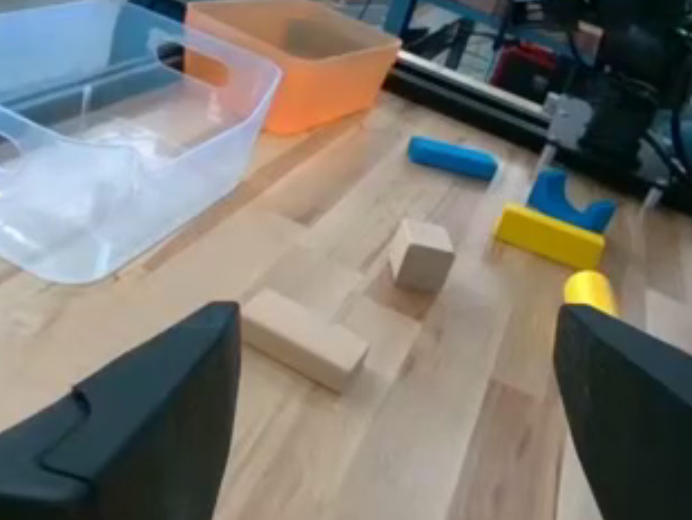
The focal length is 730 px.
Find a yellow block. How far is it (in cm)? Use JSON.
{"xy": [548, 237], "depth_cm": 52.3}
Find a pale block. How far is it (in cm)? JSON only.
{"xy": [313, 344], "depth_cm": 33.7}
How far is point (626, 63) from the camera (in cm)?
60.8
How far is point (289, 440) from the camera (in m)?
0.30
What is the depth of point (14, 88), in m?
0.44
